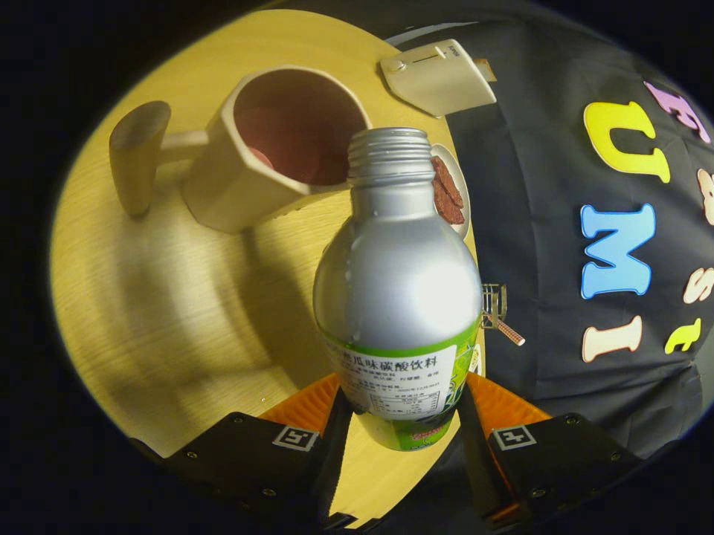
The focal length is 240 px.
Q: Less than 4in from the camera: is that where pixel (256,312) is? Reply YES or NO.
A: NO
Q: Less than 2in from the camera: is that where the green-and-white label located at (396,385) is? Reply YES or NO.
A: NO
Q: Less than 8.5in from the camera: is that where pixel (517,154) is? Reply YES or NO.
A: NO
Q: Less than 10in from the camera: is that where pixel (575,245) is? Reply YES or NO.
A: NO
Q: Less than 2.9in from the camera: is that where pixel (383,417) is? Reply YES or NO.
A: NO
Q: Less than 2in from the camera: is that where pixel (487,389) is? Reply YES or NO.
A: NO
